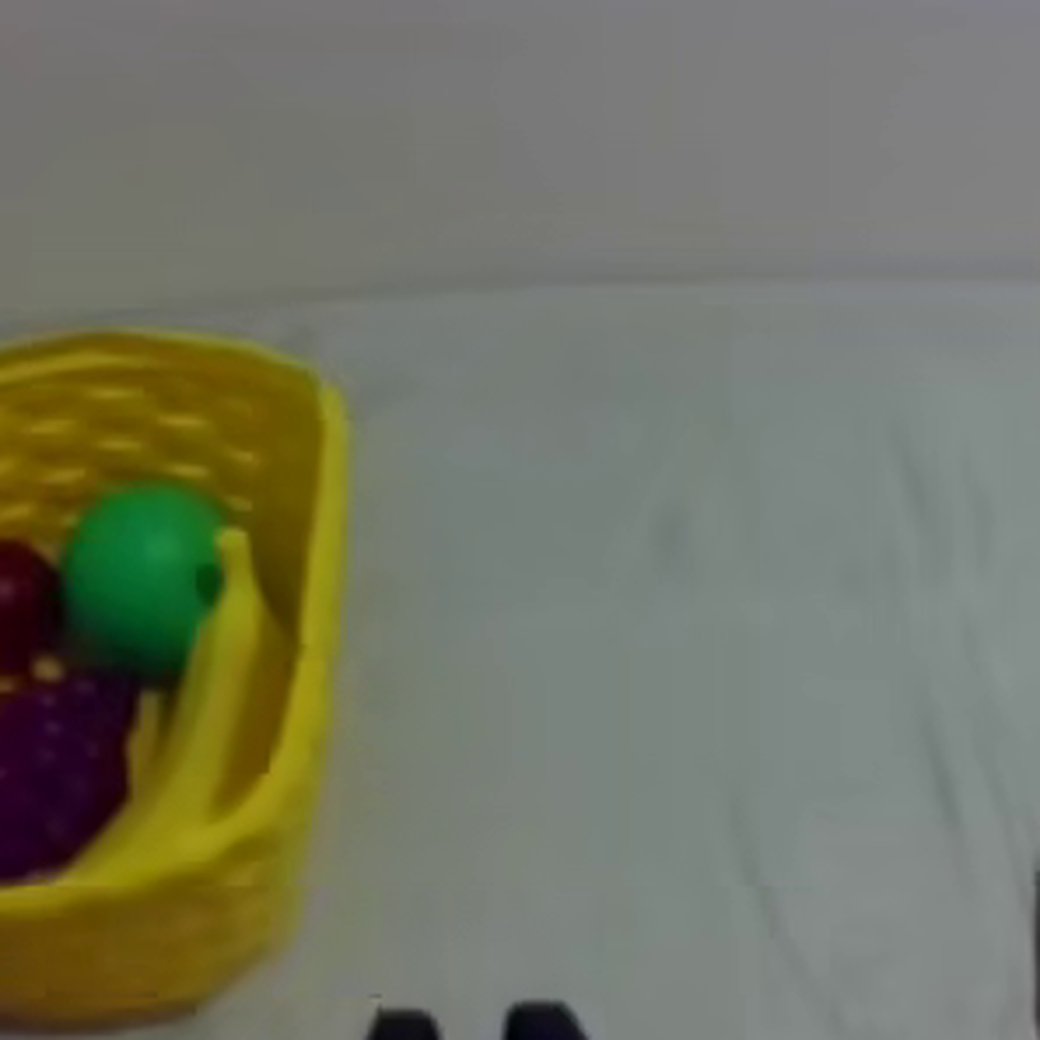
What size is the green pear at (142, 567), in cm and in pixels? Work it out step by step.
Actual span: about 6.7 cm
Edges: (105, 662), (175, 487)
Span in the image = sqrt((175 - 105)^2 + (662 - 487)^2) = 188 px
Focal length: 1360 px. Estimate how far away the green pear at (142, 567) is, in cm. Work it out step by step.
Depth = focal length * actual span / span in the image = 1360 * 6.7 / 188 = 48.5 cm
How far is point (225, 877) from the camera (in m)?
0.35
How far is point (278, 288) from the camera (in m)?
0.65
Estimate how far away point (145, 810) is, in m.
0.42
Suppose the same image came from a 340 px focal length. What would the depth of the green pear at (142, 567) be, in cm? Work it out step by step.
Depth = focal length * actual span / span in the image = 340 * 6.7 / 188 = 12.1 cm
